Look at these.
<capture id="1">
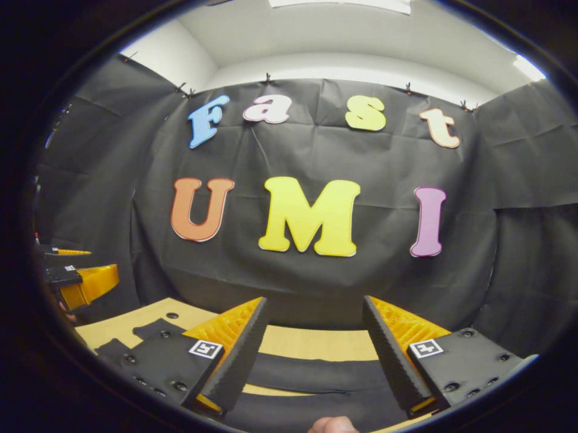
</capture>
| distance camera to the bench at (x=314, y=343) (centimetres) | 53.7 |
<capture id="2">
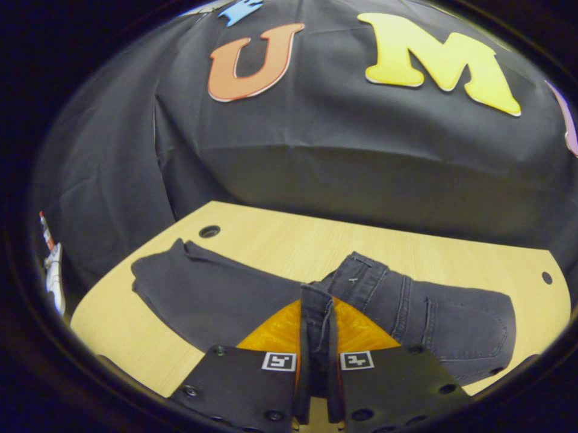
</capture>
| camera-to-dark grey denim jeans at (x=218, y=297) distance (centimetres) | 24.0 |
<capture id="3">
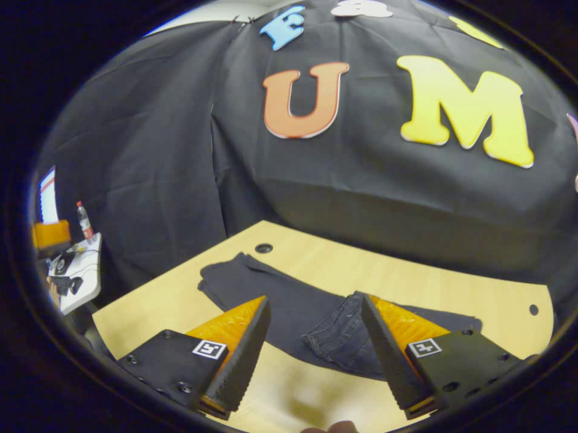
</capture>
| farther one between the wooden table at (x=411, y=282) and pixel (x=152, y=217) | pixel (x=152, y=217) |
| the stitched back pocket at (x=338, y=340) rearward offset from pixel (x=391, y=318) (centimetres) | 13.9 |
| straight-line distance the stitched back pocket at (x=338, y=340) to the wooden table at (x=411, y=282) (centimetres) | 27.2 |
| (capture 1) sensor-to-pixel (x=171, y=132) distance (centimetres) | 72.9 |
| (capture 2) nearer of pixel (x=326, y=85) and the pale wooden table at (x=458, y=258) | pale wooden table at (x=458, y=258) |
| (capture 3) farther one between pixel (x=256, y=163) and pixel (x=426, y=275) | pixel (x=256, y=163) |
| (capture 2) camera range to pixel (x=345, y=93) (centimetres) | 31.3 |
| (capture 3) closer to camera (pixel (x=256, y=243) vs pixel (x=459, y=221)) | pixel (x=459, y=221) |
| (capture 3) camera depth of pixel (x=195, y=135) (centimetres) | 75.5 |
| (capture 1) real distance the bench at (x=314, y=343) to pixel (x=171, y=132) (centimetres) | 119.6 |
